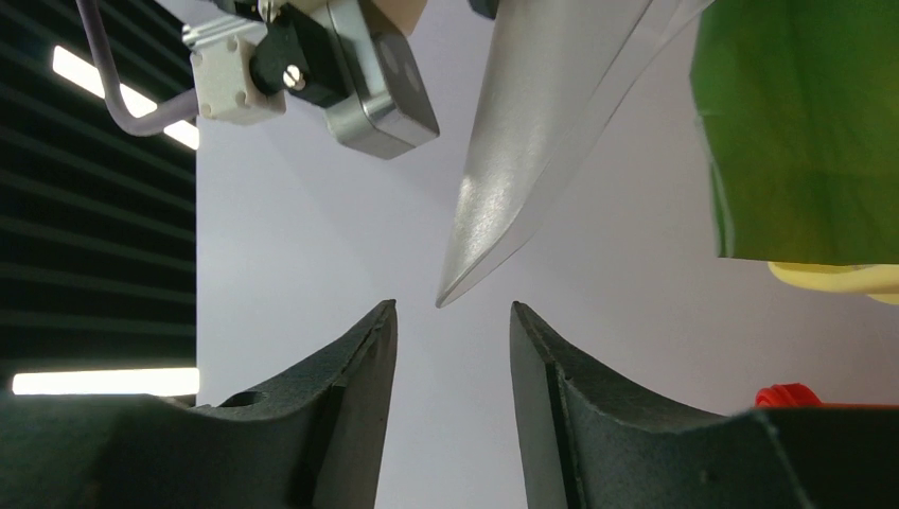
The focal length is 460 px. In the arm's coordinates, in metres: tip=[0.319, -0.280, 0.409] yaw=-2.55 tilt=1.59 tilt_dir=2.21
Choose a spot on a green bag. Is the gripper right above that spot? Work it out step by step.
Green bag: at (794, 74)
Where the gripper would land: (759, 263)
Offset right in the picture ≈ -0.010 m, after correcting for the viewing angle (in raw pixels, the point is right of the landing spot)
Offset up in the picture ≈ -0.063 m, after correcting for the viewing angle (in raw pixels, the point is above the landing spot)
Picture right, in the arm's axes = (cos(yaw), sin(yaw)) = (cos(-2.55), sin(-2.55)) = (-0.830, -0.558)
Picture up, in the arm's axes = (-sin(yaw), cos(yaw)) = (0.558, -0.830)
Move = offset right × picture right + offset up × picture up = -0.010 × (-0.830, -0.558) + (-0.063) × (0.558, -0.830) = (-0.027, 0.058) m
New position = tip + move = (0.319, -0.280) + (-0.027, 0.058) = (0.292, -0.222) m
Distance to move = √((-0.027)² + 0.058²) = 0.064 m
Lined up (within 0.02 m)? 0.064 ≥ 0.02, so no
